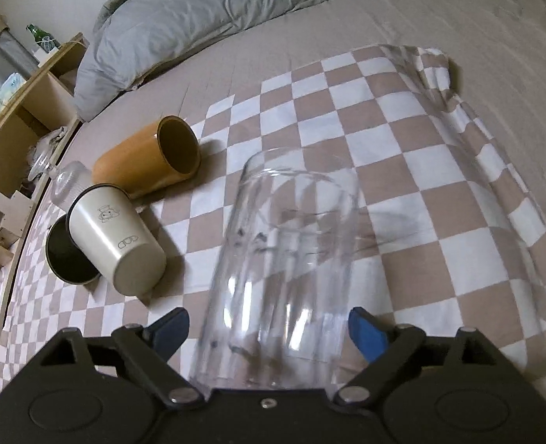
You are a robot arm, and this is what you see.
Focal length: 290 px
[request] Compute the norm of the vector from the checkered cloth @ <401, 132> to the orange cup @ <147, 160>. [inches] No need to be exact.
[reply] 9 inches.
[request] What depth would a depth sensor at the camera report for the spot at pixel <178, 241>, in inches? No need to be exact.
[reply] 10 inches.
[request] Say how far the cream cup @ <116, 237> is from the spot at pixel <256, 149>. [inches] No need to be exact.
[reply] 6 inches.
